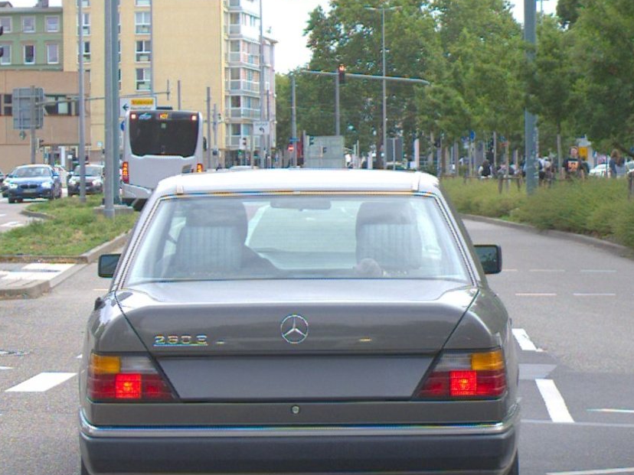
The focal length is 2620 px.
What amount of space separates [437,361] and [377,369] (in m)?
0.20

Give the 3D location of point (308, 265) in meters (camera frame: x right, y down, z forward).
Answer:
(-0.03, 0.10, 9.06)

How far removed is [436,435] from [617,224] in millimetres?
39833

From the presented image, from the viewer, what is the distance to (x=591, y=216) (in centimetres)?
5045

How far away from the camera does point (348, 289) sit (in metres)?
10.8

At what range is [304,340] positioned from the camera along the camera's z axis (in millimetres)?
8913

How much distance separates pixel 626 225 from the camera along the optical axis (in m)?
47.2

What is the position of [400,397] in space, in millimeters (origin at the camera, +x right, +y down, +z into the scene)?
(286, 540, 8941)

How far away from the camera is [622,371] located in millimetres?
18728

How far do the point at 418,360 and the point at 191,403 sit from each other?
30.9 inches

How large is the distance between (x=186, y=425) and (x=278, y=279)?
2.17 m

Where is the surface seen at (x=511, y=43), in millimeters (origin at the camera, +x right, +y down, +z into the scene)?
(5456, -5430, 73930)

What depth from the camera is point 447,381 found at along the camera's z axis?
29.4ft

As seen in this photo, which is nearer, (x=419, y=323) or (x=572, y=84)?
(x=419, y=323)

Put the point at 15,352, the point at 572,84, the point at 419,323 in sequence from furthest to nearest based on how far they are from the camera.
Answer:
1. the point at 572,84
2. the point at 15,352
3. the point at 419,323

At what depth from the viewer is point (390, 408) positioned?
29.4ft

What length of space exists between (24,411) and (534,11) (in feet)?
197

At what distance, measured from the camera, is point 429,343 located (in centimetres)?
893

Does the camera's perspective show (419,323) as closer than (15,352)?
Yes

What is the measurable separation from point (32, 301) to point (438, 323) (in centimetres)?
1714

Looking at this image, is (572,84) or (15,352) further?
(572,84)

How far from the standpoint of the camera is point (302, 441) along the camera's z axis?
892cm

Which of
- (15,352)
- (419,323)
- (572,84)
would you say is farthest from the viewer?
(572,84)
